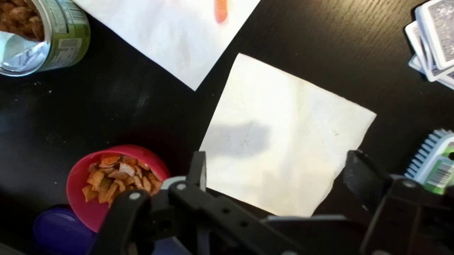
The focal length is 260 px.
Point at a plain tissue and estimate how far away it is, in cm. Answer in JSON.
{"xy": [287, 138], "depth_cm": 30.4}
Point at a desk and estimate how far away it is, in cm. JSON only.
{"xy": [326, 45], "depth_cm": 26.5}
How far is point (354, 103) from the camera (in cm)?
28.4
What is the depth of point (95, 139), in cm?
32.5
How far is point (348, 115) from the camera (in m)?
0.289
